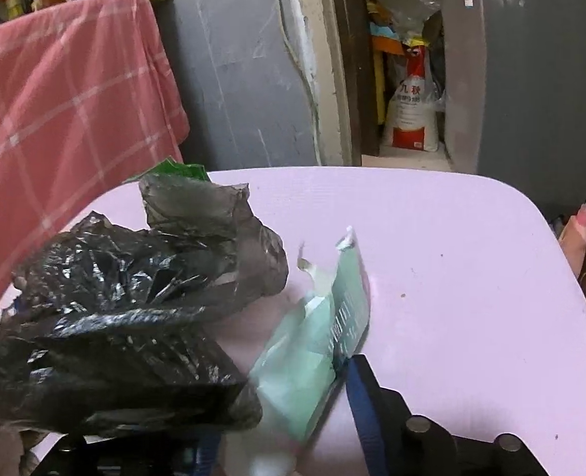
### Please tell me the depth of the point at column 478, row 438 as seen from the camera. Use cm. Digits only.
8.4

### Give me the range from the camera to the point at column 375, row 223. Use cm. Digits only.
19.3

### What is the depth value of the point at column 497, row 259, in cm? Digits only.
15.1

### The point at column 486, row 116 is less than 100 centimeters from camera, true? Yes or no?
Yes.

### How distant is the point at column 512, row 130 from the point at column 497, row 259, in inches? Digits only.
31.6

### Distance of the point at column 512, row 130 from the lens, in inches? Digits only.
27.4

